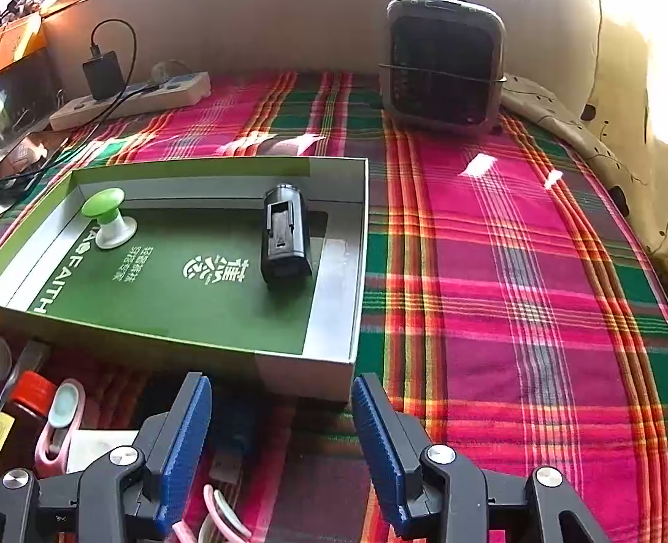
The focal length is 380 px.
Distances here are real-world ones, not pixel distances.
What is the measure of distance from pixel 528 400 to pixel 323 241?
149mm

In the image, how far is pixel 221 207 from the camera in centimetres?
26.0

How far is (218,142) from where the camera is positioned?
1.110 feet

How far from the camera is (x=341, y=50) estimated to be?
0.475m

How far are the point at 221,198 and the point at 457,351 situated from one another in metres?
0.188

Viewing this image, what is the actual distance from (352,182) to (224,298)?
4.45 inches

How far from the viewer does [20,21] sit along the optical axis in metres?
0.367

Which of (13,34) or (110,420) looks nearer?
(110,420)

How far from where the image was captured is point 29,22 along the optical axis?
0.389 m

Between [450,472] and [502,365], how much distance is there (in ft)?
0.383

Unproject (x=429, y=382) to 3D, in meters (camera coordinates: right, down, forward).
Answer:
(0.046, 0.051, 0.168)

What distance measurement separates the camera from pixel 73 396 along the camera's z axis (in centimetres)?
13.5

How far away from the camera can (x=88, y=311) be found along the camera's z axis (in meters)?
0.193

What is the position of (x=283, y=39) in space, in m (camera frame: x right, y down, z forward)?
(-0.062, -0.339, 0.473)

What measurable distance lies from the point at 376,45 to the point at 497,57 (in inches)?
9.37

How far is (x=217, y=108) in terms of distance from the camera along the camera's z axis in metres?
0.411

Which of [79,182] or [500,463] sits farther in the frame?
[79,182]

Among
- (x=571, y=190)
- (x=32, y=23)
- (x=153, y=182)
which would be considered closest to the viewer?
(x=153, y=182)

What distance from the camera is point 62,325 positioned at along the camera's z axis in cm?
14.8

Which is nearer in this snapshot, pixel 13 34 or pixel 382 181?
pixel 382 181

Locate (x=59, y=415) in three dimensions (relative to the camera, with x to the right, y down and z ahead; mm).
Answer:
(-121, 65, 127)

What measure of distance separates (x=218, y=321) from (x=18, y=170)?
1.181 ft

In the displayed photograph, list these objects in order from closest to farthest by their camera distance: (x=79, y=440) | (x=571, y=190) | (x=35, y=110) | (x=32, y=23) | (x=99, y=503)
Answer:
(x=99, y=503) → (x=79, y=440) → (x=571, y=190) → (x=32, y=23) → (x=35, y=110)
